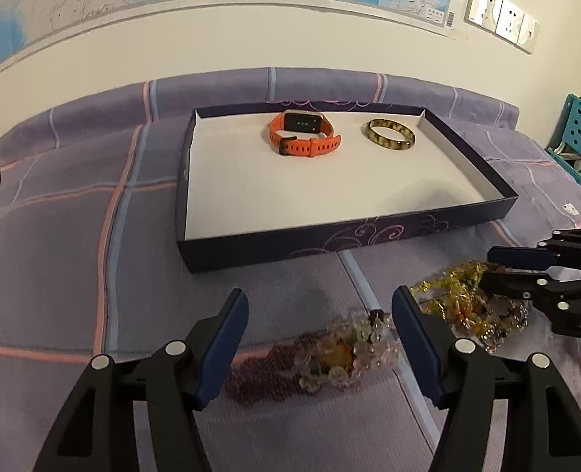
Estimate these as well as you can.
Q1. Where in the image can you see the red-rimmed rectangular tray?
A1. Not in the image.

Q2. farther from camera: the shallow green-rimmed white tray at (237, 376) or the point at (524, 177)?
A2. Can't see any shallow green-rimmed white tray.

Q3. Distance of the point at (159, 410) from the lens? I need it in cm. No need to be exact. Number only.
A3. 5

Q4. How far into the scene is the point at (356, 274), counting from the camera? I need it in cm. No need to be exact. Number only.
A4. 18

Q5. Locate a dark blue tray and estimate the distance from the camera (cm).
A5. (271, 245), 17cm

